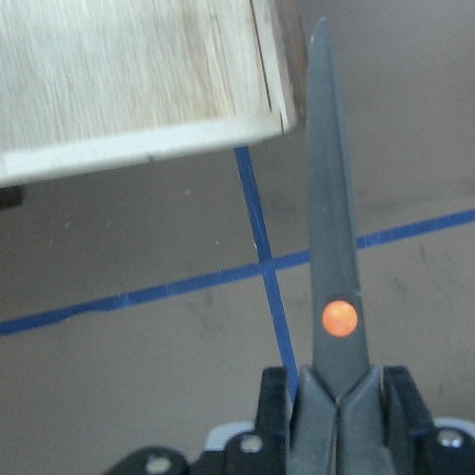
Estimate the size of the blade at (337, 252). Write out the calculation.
Physical size ≈ 11.0 cm
Edges: (331, 46), (342, 395)
Size in pixels = √((342 − 331)² + (395 − 46)²) = 349 px
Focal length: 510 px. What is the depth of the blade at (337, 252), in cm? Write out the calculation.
Depth = focal length × physical size / size in pixels = 510 × 11.0 / 349 = 16.1 cm
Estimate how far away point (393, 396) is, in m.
0.141
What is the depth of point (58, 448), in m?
0.370
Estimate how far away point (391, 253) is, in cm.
39.2
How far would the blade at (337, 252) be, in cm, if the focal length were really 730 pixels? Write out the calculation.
Depth = focal length × physical size / size in pixels = 730 × 11.0 / 349 = 23.0 cm
